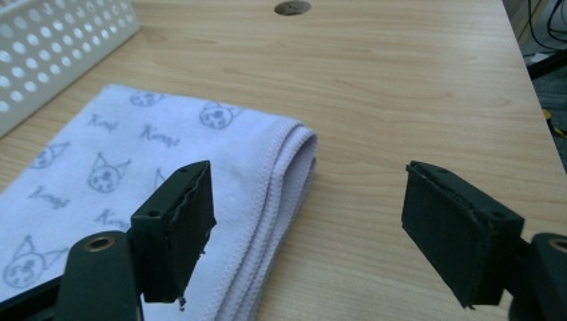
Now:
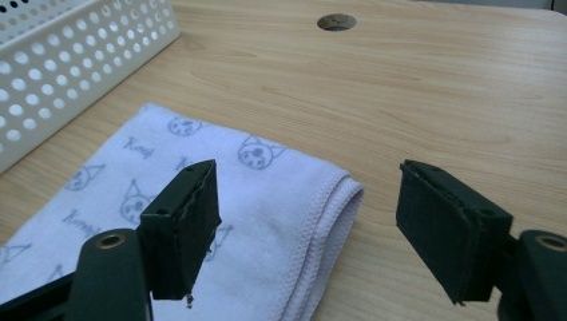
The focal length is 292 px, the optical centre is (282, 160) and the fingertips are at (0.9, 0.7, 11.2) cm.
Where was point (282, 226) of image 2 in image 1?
[243, 171]
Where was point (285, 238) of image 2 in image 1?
[246, 181]
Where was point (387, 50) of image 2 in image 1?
[340, 28]
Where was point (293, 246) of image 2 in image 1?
[254, 187]
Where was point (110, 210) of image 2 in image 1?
[78, 183]
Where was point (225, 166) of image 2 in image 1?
[188, 129]
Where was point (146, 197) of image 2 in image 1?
[113, 167]
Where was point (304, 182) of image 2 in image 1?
[261, 133]
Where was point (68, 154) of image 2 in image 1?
[29, 144]
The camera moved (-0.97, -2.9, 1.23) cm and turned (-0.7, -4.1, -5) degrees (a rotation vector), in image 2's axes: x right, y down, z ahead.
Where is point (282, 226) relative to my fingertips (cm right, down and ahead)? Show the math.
Same point in image 1: (243, 171)
Lens distortion: small
Corrected for the turn = (243, 171) rotated by (0.7, 4.1, 5) degrees = (263, 165)
Disparity in y = 165 - 226 = -61 px
Pixels from centre = 165 - 160 = 5 px
Depth = (focal length * move down - pixels from centre * move ahead) / disparity = (292 * (-2.9) - 5 * 1.23) / (-61) = (-846.8 - 6.15) / (-61) = -852.95 / (-61) = 14.0 cm
Right of the camera = (x - centre x) * depth / focal length = (282 - 282) * 14.0 / 292 = 0.0 cm
Down from the camera = (y - centre y) * depth / focal length = (226 - 160) * 14.0 / 292 = 3.2 cm
From the fingertips = (right, down, depth) - fingertips = (0.0, 3.2, 14.0) - (0.9, 0.7, 11.2) = (-0.9, 2.5, 2.8) cm
Would closing now pinch that exact spot? no
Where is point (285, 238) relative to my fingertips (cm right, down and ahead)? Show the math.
Same point in image 1: (246, 181)
Lens distortion: small
Corrected for the turn = (246, 181) rotated by (0.7, 4.1, 5) degrees = (266, 175)
Disparity in y = 175 - 238 = -63 px
Pixels from centre = 175 - 160 = 15 px
Depth = (focal length * move down - pixels from centre * move ahead) / disparity = (292 * (-2.9) - 15 * 1.23) / (-63) = (-846.8 - 18.45) / (-63) = -865.25 / (-63) = 13.7 cm
Right of the camera = (x - centre x) * depth / focal length = (285 - 282) * 13.7 / 292 = 0.1 cm
Down from the camera = (y - centre y) * depth / focal length = (238 - 160) * 13.7 / 292 = 3.7 cm
From the fingertips = (right, down, depth) - fingertips = (0.1, 3.7, 13.7) - (0.9, 0.7, 11.2) = (-0.8, 3.0, 2.5) cm
Would closing now pinch that exact spot? no
